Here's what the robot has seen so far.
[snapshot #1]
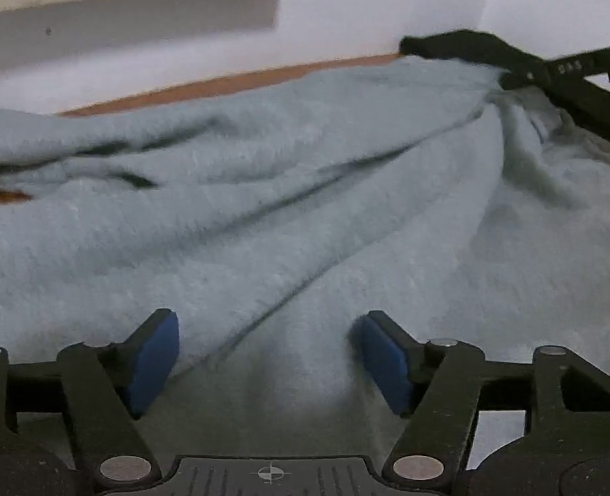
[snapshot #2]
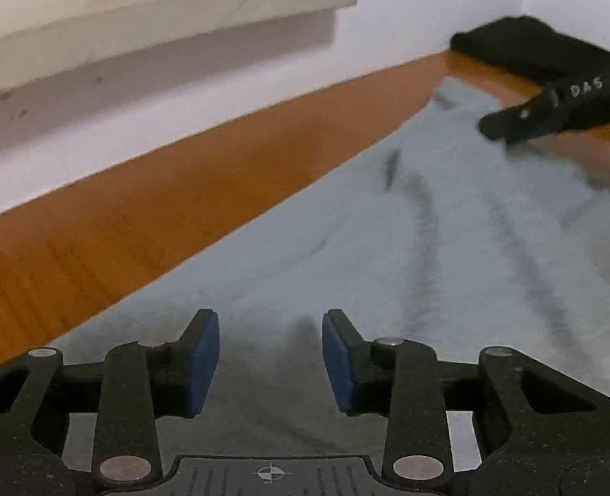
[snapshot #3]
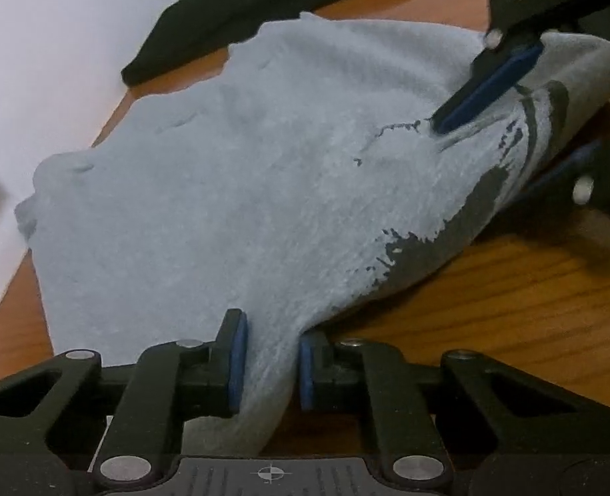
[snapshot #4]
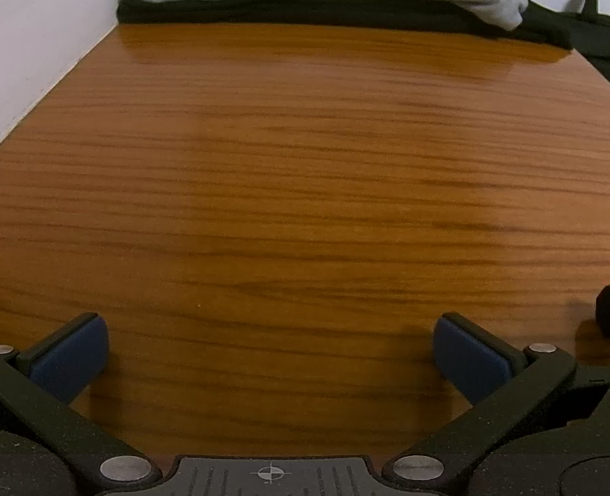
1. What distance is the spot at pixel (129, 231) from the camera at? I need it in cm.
Roughly 18.1 cm.
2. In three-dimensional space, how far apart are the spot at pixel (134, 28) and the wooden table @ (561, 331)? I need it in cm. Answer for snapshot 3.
Just about 60.8 cm.
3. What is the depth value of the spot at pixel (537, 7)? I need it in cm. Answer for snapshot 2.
The camera is 72.0 cm from the spot at pixel (537, 7).
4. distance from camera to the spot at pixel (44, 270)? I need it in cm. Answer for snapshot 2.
Approximately 22.9 cm.
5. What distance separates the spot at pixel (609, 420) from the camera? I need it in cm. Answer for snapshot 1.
Close to 6.8 cm.
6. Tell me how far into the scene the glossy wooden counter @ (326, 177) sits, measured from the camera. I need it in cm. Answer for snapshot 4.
I'd estimate 20.9 cm.
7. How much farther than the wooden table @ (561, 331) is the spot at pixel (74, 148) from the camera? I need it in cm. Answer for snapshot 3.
That's about 27.4 cm.
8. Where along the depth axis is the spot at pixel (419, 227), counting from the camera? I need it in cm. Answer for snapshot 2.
27.4 cm, roughly.
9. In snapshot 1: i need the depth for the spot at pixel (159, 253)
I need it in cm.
That's 18.1 cm.
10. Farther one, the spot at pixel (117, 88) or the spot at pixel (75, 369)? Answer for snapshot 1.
The spot at pixel (117, 88) is further away.
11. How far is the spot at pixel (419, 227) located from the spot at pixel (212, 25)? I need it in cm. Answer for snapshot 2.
roughly 16.3 cm
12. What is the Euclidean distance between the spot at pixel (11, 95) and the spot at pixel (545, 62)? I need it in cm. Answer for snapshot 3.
Approximately 40.9 cm.
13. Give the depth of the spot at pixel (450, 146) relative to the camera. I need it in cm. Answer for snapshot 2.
Roughly 34.0 cm.
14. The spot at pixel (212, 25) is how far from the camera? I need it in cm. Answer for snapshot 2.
I'd estimate 26.1 cm.
